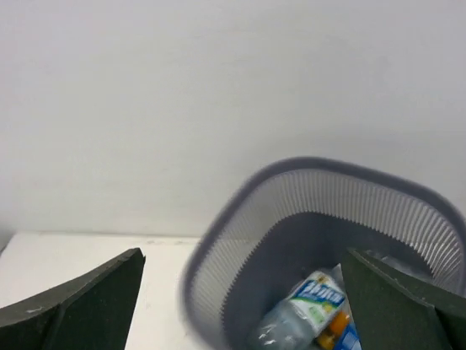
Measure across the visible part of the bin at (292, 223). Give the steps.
Actual span ~ 27.6 cm
Edge pixels: (199, 339), (431, 190)
Span in the image = sqrt((431 - 199)**2 + (339 - 190)**2) = 276 px
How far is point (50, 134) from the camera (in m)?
0.544
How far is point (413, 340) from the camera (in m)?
0.086
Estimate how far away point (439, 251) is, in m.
0.358
